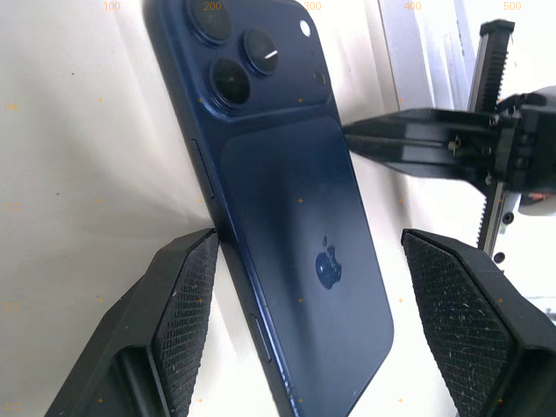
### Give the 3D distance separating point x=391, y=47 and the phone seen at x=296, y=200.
5.5 inches

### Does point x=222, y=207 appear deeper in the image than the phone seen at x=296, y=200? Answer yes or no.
no

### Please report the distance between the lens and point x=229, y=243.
4.0 inches

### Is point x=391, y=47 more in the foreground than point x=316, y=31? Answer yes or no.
no

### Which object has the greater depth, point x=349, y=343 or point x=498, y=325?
point x=349, y=343

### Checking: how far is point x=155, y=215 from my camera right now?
3.5 inches

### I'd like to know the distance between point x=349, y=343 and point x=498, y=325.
3.1 inches

